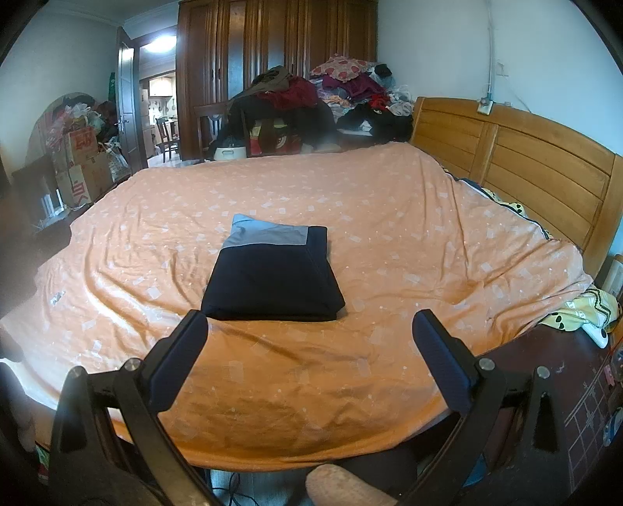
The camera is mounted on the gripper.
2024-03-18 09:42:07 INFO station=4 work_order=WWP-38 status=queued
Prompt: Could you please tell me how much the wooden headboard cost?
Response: Sorry, the photo can't show that.

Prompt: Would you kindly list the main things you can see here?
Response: Bed, folded dark cloth, wooden headboard, wardrobe, clothes pile, cardboard boxes, gripper jaws.

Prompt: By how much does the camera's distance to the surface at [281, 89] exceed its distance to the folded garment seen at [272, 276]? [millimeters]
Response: ~996 mm

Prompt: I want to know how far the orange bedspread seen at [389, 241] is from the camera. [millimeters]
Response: ~636 mm

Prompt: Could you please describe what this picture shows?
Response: A gripper's two dark jaws reach toward a bed with an orange cover, on which a folded dark garment lies, with a wooden wardrobe and a heap of clothes behind it.

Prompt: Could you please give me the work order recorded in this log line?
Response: WWP-38

